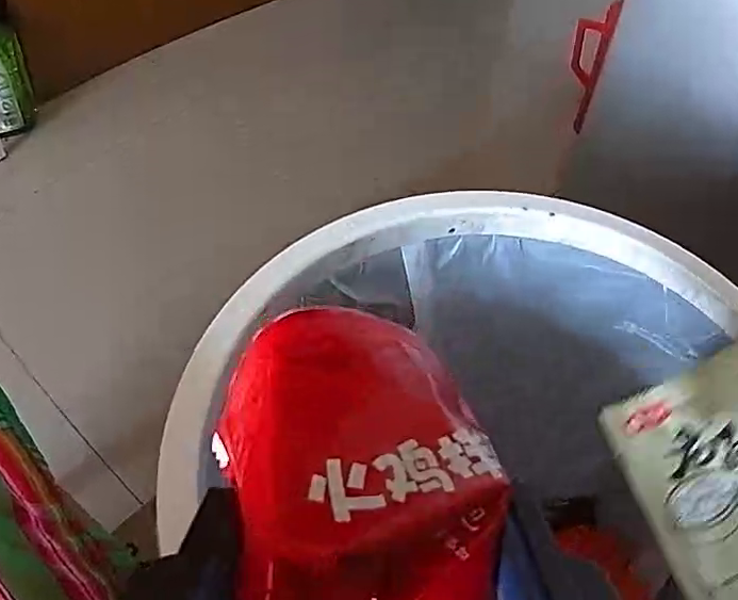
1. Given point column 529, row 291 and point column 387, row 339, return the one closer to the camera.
point column 387, row 339
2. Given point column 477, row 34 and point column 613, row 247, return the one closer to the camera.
point column 613, row 247
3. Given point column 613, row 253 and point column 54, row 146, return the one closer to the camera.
point column 613, row 253
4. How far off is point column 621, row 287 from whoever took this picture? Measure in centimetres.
About 27 cm.
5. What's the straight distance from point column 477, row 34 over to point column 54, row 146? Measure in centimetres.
Roughly 93 cm.
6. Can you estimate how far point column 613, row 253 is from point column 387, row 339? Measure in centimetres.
It's about 17 cm.
